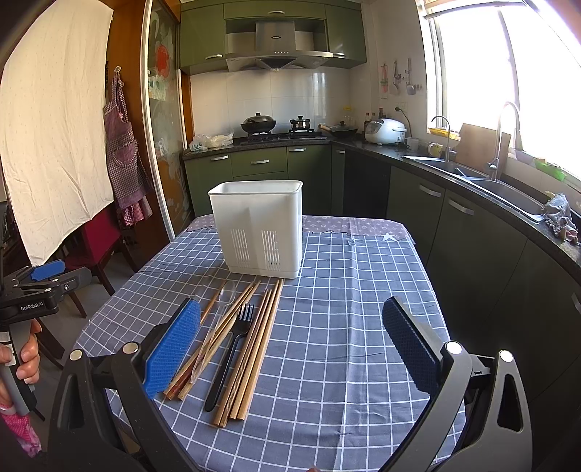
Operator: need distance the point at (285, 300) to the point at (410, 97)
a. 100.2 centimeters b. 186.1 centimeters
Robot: b
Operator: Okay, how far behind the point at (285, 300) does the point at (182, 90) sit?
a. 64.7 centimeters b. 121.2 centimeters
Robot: b
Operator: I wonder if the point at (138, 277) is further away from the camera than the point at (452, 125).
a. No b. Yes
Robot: a
